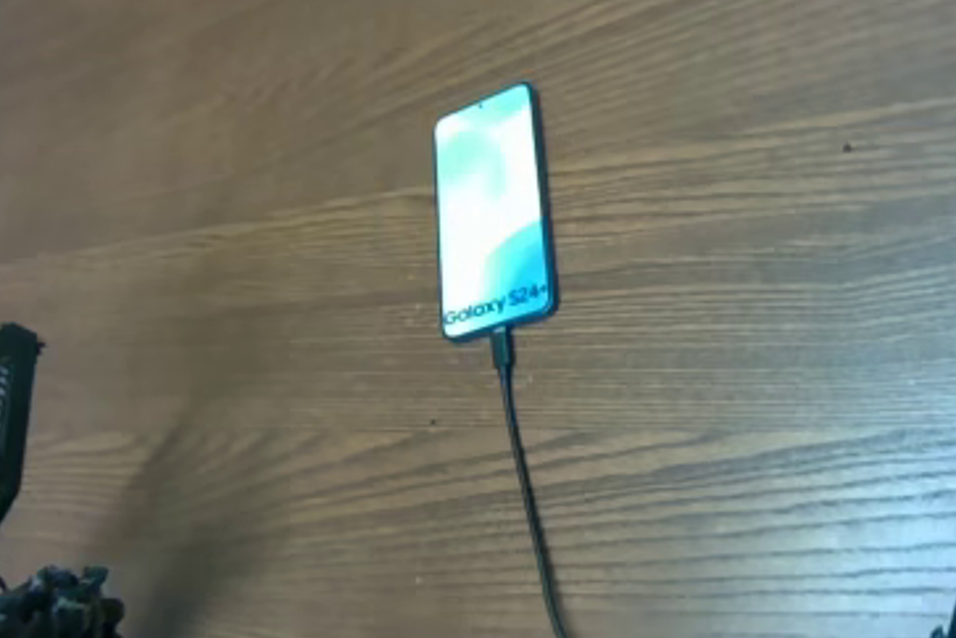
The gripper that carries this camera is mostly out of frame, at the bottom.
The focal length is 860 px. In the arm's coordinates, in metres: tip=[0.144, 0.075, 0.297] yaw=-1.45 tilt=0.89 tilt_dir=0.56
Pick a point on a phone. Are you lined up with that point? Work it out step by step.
Phone: at (499, 293)
Going straight down, the gripper lands at: (884, 623)
Gap right in the image ≈ -0.189 m
Gap up in the image ≈ 0.180 m
Image right, in the arm's axes = (cos(yaw), sin(yaw)) = (cos(-1.45), sin(-1.45)) = (0.121, -0.993)
Image up, in the arm's axes = (-sin(yaw), cos(yaw)) = (0.993, 0.121)
Move = gap right * image right + gap up * image up = -0.189 * (0.121, -0.993) + 0.180 * (0.993, 0.121) = (0.156, 0.209) m
Goal = tip + move = (0.144, 0.075) + (0.156, 0.209) = (0.300, 0.284) m
Length of the move = sqrt(0.156^2 + 0.209^2) = 0.261 m
Lined up (within 0.02 m)? 0.261 >= 0.02, so no
